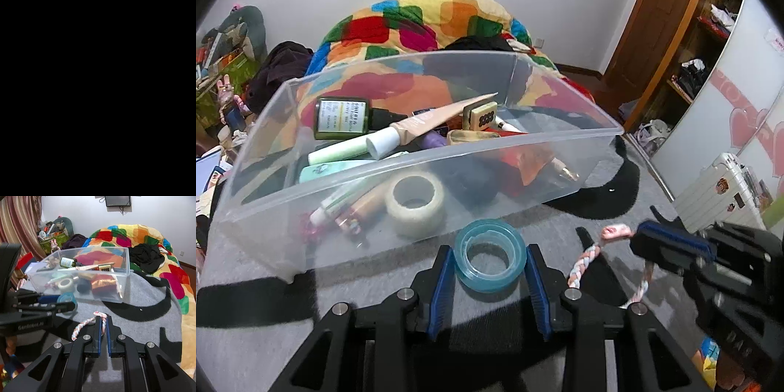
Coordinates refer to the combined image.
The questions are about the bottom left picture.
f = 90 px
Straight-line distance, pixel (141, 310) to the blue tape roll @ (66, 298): 15 centimeters.
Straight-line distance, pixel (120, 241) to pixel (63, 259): 60 centimeters.
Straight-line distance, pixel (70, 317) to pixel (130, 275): 19 centimeters.
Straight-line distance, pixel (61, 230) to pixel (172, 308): 202 centimeters.
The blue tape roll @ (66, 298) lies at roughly 18 centimeters from the camera.
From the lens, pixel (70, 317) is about 18 centimeters away.
